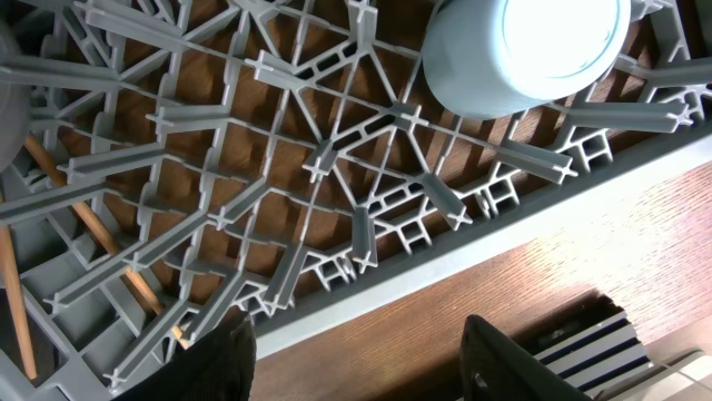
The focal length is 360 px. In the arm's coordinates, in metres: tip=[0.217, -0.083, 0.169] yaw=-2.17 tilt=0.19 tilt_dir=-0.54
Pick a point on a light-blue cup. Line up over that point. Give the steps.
Light-blue cup: pixel (523, 50)
Where the gripper would land: (356, 195)
Error right in the image ≈ 0.065 m
Error up in the image ≈ 0.080 m
Image right, in the arm's axes = (cos(yaw), sin(yaw)) = (cos(-2.17), sin(-2.17)) = (-0.564, -0.826)
Image up, in the arm's axes = (-sin(yaw), cos(yaw)) = (0.826, -0.564)
Move = error right · image right + error up · image up = 0.065 · (-0.564, -0.826) + 0.080 · (0.826, -0.564) = (0.029, -0.099) m
Target = tip + move = (0.217, -0.083) + (0.029, -0.099) = (0.246, -0.182) m
Distance to move = √(0.029² + (-0.099)²) = 0.103 m
Already lined up (within 0.02 m)? 0.103 ≥ 0.02, so no
